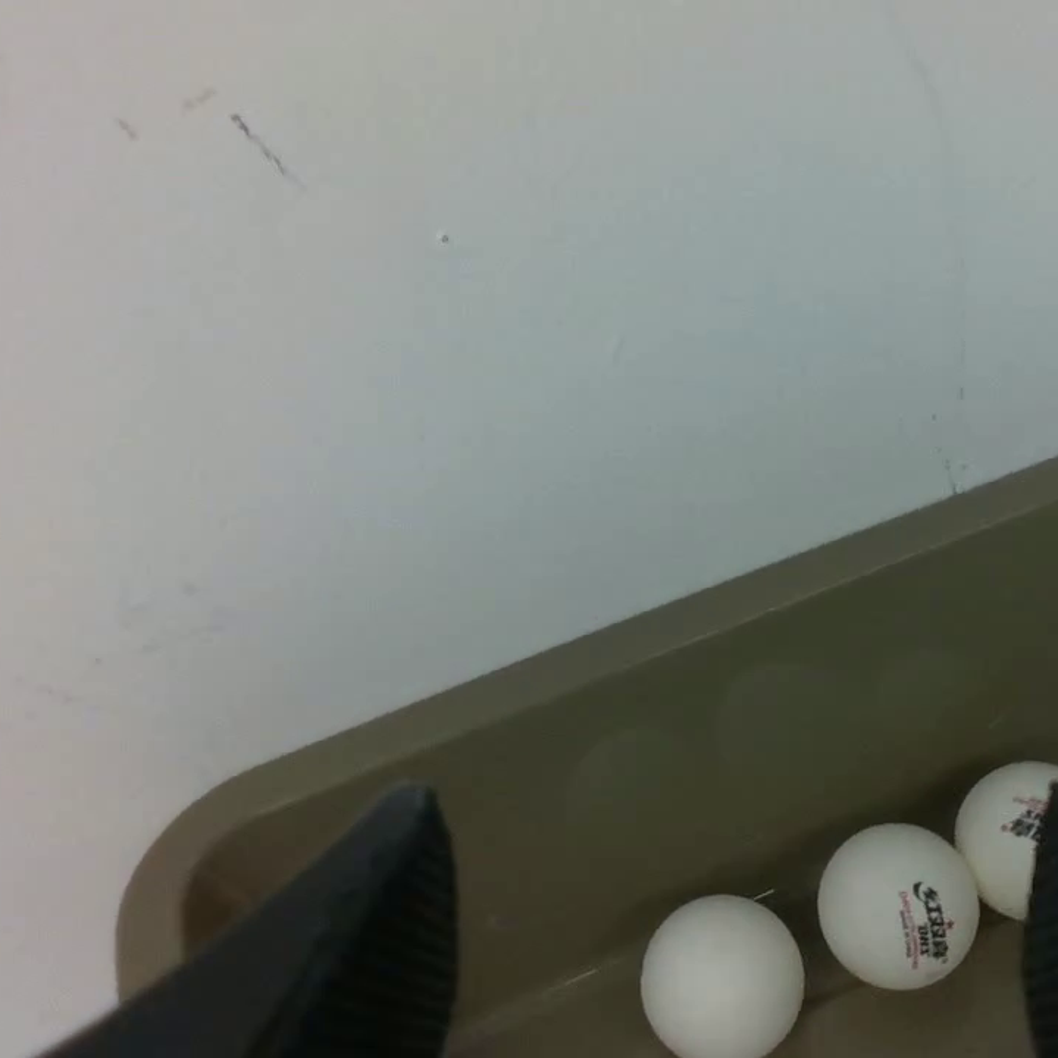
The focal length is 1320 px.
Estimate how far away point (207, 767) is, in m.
0.289
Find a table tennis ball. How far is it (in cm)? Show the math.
Location: (900, 908)
Edges: (860, 832), (935, 980)
Size in the image = √((935 − 860)² + (980 − 832)²) = 166 px
Physical size ≈ 3.8 cm
Depth = focal length × physical size / size in the image = 1320 × 3.8 / 166 = 30.2 cm
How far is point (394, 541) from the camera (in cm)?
26.9
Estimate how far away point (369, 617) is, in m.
0.280
